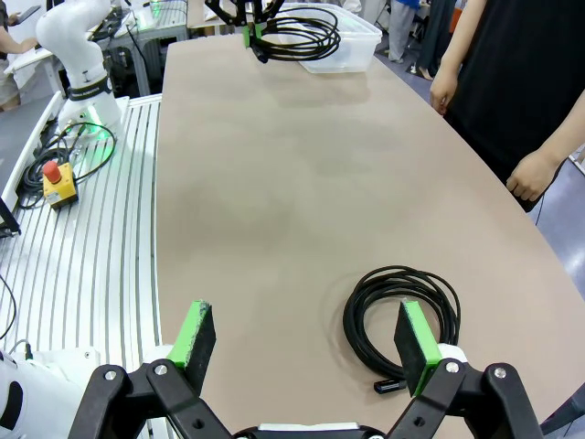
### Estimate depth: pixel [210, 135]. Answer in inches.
~22.3 inches.

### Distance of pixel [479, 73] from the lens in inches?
~25.7 inches.

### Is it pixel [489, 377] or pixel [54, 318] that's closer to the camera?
Pixel [489, 377].

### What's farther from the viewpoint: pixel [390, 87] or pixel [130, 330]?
Pixel [390, 87].

